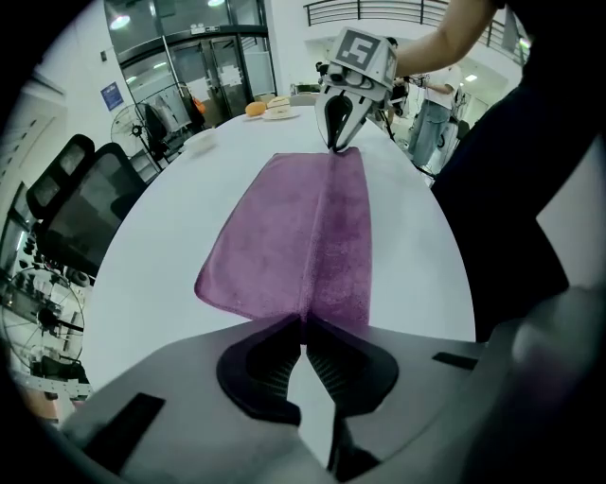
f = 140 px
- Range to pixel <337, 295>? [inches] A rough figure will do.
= 5
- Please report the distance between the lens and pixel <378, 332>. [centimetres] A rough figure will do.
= 7
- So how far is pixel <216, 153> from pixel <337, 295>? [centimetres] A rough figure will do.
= 43
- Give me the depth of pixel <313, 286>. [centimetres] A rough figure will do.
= 13
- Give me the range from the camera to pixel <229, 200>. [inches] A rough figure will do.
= 8
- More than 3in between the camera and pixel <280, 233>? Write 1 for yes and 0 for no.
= 1
